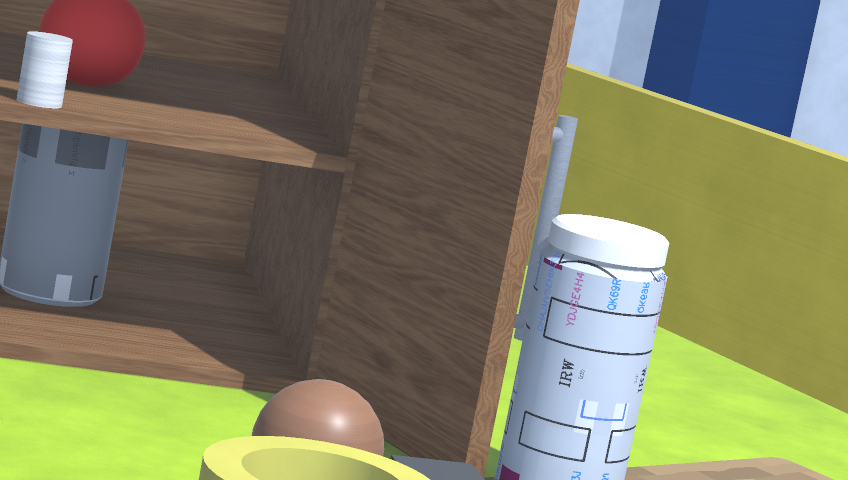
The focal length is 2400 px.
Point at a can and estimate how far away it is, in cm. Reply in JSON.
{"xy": [61, 216], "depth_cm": 146.8}
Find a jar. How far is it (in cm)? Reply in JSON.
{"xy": [584, 351], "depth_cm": 125.2}
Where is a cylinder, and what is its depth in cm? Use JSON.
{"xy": [44, 69], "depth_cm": 135.6}
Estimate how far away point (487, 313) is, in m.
1.27
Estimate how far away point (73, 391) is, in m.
1.34
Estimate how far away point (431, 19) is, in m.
1.33
